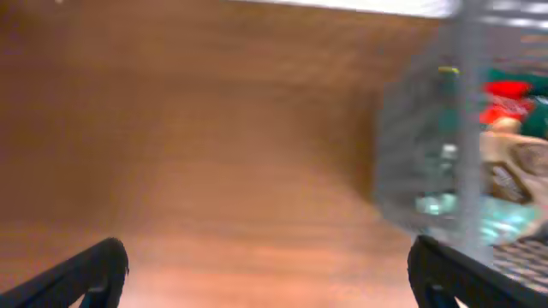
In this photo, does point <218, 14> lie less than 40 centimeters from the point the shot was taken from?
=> nope
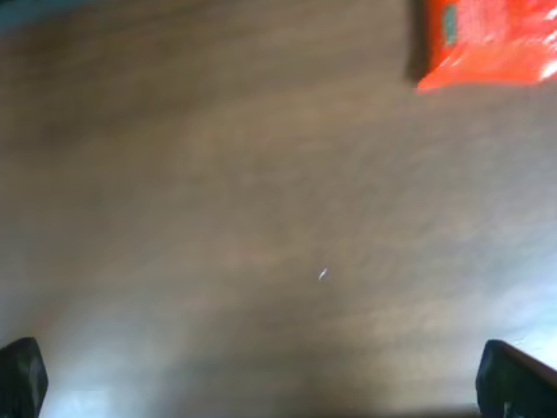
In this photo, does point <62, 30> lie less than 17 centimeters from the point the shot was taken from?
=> nope
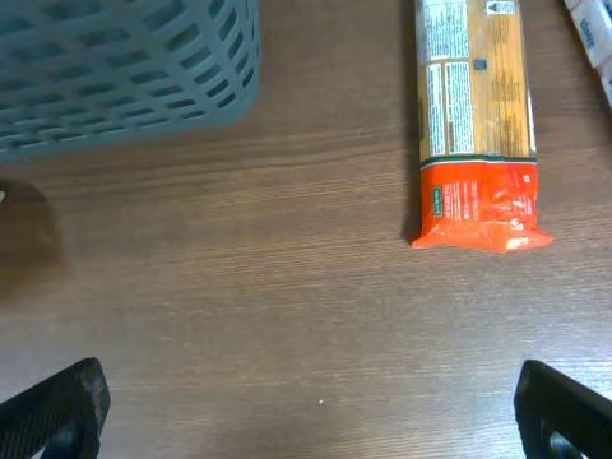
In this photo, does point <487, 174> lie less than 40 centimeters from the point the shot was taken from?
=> yep
